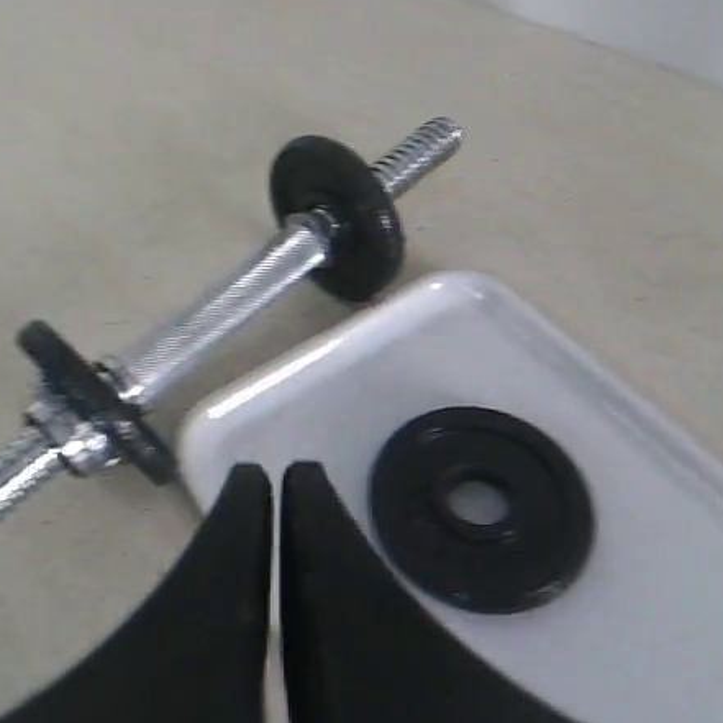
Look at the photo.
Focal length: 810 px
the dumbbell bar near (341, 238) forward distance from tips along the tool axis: 296 mm.
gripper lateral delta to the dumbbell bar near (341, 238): Right by 33 mm.
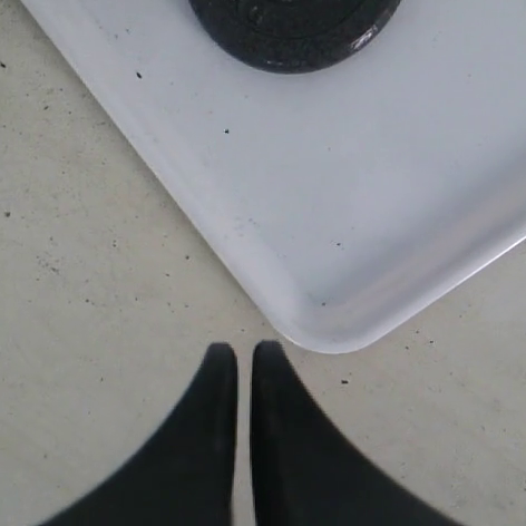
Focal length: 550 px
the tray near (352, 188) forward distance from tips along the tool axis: 128 mm.
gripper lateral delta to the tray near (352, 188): Right by 47 mm.
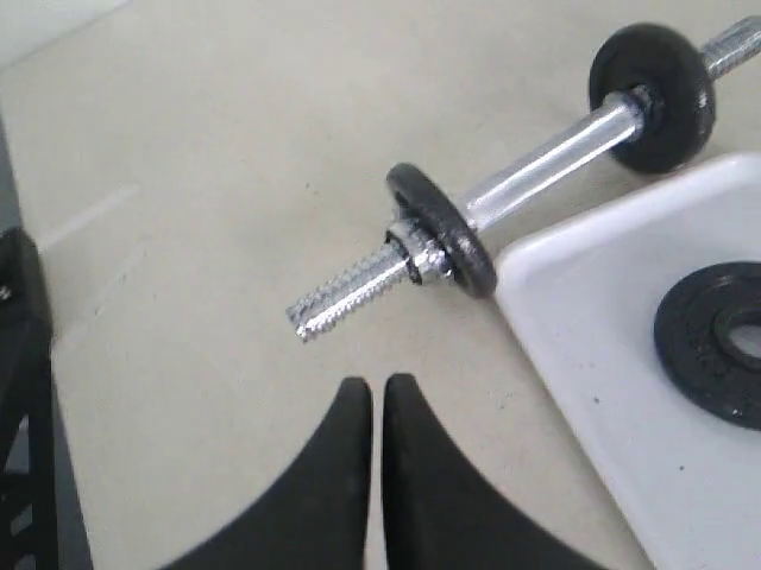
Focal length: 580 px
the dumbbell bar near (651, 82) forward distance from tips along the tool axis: 265 mm.
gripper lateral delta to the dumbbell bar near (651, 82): Right by 166 mm.
